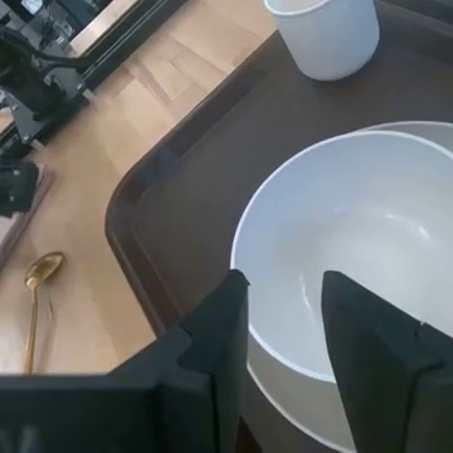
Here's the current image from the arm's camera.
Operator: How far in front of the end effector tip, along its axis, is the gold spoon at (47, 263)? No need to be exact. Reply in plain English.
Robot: The gold spoon at (47, 263): 32 cm.
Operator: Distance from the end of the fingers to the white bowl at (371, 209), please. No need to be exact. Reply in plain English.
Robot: About 19 cm straight-line.
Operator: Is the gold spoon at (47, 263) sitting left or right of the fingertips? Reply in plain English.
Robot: Left, no doubt.
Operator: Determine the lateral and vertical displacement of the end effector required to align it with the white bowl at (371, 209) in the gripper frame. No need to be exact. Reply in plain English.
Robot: To line the gripper up with the white bowl at (371, 209) in its own frame, it should move 7 cm to the right and 3 cm down.
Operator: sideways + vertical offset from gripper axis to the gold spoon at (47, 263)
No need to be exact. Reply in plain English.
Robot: Shift 24 cm to the left and 15 cm down.
